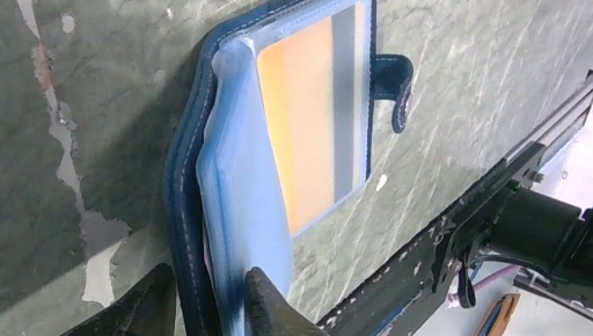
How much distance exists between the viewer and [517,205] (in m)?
0.45

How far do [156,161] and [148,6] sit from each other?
0.151ft

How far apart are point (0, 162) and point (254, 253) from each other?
7.5 cm

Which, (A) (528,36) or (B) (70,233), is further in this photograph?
(A) (528,36)

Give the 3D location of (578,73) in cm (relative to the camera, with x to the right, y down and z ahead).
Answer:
(28.8, -9.5, 56.9)

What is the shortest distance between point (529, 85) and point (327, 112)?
12.01 inches

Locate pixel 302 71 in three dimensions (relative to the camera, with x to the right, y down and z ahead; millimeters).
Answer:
(1, -33, 180)

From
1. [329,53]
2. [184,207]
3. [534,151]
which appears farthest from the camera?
[534,151]

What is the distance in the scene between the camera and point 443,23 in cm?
27.6

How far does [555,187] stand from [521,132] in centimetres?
28.3

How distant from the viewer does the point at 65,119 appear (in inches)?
4.82

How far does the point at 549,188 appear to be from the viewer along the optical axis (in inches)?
27.14

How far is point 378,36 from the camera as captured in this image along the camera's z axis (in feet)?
0.76

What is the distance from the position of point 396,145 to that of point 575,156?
53.0 centimetres

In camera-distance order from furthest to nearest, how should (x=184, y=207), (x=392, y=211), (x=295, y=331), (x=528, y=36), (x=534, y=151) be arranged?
1. (x=534, y=151)
2. (x=528, y=36)
3. (x=392, y=211)
4. (x=184, y=207)
5. (x=295, y=331)

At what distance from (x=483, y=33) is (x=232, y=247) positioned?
0.25 m

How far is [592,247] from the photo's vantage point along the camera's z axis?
1.324 feet

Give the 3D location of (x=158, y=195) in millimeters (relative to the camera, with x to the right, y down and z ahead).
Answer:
(-45, 9, 159)

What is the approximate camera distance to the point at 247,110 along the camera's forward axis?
0.15m

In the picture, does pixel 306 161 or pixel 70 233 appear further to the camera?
pixel 306 161

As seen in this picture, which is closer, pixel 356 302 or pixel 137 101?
pixel 137 101

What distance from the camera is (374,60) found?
212 mm

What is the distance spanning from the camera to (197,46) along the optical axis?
0.15m
